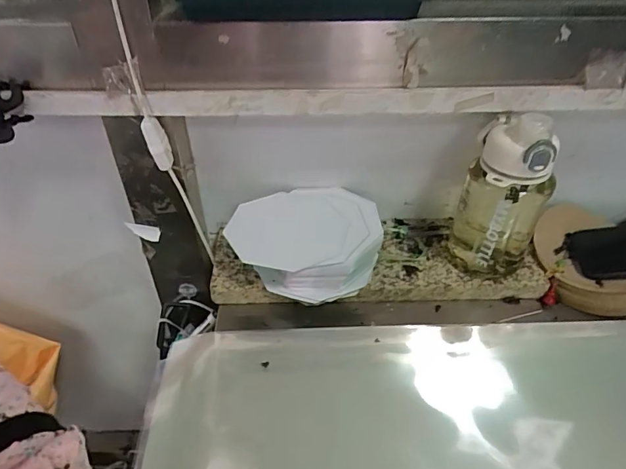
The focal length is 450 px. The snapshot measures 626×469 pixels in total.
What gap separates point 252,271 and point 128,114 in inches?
8.85

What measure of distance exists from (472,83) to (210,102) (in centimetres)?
27.1

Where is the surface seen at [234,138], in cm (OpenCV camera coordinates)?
(-9.5, -11.6, 54.8)

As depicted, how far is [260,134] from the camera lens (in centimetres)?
54.5

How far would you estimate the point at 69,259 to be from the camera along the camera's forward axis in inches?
26.46

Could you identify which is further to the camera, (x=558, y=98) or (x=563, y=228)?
(x=563, y=228)

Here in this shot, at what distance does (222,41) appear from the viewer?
17.08 inches

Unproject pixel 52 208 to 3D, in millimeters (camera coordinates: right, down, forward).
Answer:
(-352, -35, 607)

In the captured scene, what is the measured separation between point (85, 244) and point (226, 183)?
0.780 ft

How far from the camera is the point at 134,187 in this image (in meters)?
0.538

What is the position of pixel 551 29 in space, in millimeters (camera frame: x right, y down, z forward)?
(232, -200, 449)

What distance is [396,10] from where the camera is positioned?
42.8cm

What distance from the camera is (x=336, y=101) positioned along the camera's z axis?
467mm

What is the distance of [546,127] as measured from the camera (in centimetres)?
44.7

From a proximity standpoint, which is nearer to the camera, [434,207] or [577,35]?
[577,35]

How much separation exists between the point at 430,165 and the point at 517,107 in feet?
0.450

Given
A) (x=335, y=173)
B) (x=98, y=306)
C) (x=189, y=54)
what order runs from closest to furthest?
1. (x=189, y=54)
2. (x=335, y=173)
3. (x=98, y=306)

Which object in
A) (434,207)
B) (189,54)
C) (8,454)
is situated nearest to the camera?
(8,454)

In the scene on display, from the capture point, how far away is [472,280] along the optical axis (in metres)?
0.556

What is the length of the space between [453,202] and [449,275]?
13.0 cm

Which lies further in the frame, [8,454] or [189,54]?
[189,54]

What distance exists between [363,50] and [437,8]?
8.3cm

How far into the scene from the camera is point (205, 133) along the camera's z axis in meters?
0.545
